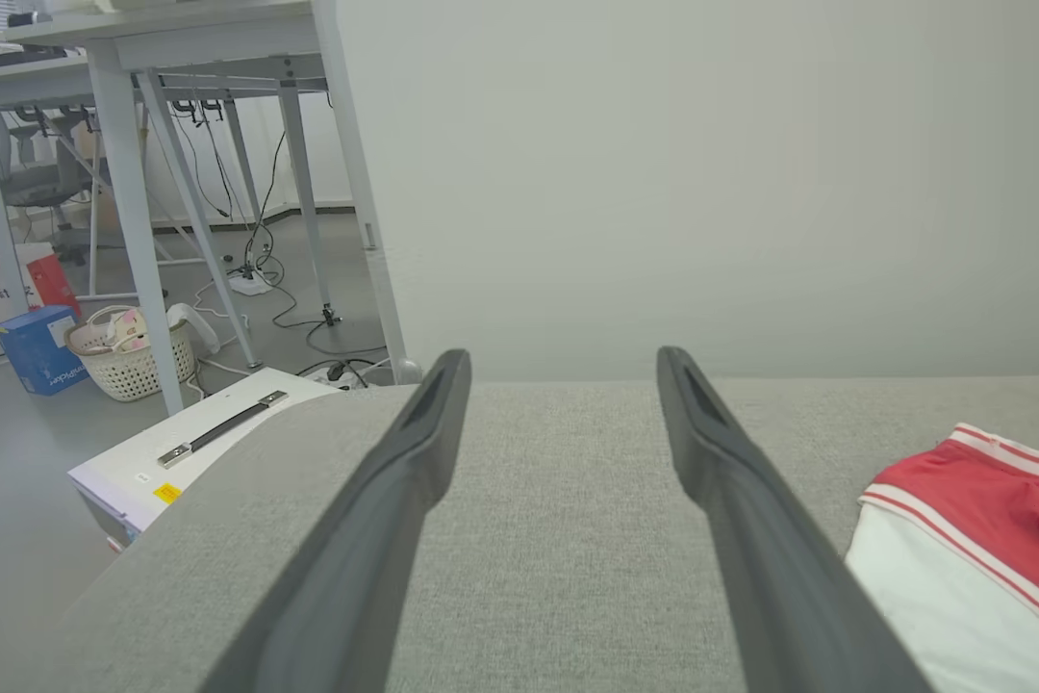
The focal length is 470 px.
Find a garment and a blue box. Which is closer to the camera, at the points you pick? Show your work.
Garment: at (996, 521), depth ≈ 23.8 cm
Blue box: at (51, 369), depth ≈ 104.5 cm
Comparison: 23.8 < 104.5
Closer to the camera: garment
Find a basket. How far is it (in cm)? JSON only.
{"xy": [119, 369], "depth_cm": 99.1}
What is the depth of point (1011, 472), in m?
0.272
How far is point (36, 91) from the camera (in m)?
0.860
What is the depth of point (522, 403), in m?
0.380
